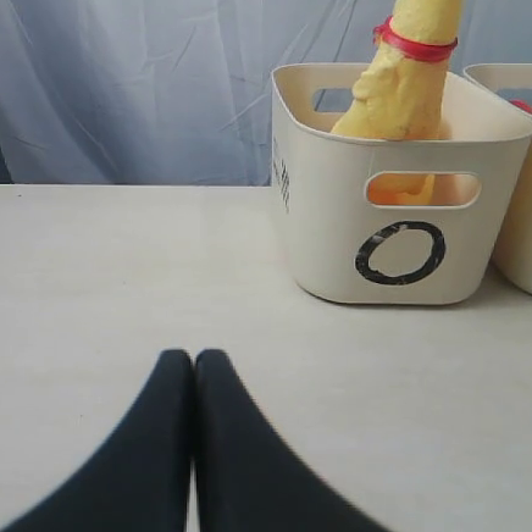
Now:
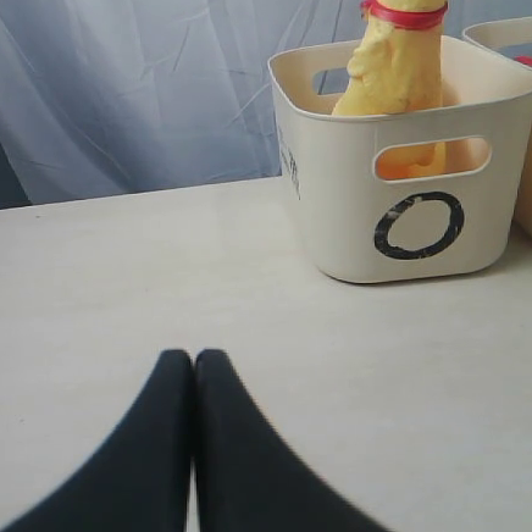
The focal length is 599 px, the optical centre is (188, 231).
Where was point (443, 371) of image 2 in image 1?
[408, 398]
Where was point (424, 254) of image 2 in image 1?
[402, 281]
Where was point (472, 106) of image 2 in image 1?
[467, 143]
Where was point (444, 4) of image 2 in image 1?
[455, 40]
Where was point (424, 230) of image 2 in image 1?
[404, 257]
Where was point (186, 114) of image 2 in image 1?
[181, 112]
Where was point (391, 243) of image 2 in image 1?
[371, 266]
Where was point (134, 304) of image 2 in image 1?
[111, 296]
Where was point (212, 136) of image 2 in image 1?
[205, 138]
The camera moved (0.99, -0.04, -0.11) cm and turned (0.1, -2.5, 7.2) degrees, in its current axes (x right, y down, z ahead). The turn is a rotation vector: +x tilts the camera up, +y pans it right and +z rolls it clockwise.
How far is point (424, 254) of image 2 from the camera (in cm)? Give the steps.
Match in image 1: (402, 281)
Lens distortion: small
Without the rotation = (402, 281) rotated by (-0.1, 2.5, -7.2) degrees = (437, 254)
Parallax in x = 437 - 424 = 13 px
Pixels from centre = 437 - 188 = 249 px
Depth = (focal length · move right - pixels from centre · move ahead) / parallax = (599 · 0.99 - 249 · (-0.11)) / 13 = (593.01 - (-27.39)) / 13 = 620.4 / 13 = 47.7 cm
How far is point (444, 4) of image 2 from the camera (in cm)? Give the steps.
Match in image 1: (455, 40)
Lens distortion: small
Without the rotation = (455, 40) rotated by (-0.1, 2.5, -7.2) degrees = (460, 3)
Parallax in x = 460 - 444 = 16 px
Pixels from centre = 460 - 188 = 272 px
Depth = (focal length · move right - pixels from centre · move ahead) / parallax = (599 · 0.99 - 272 · (-0.11)) / 16 = (593.01 - (-29.92)) / 16 = 622.93 / 16 = 38.9 cm
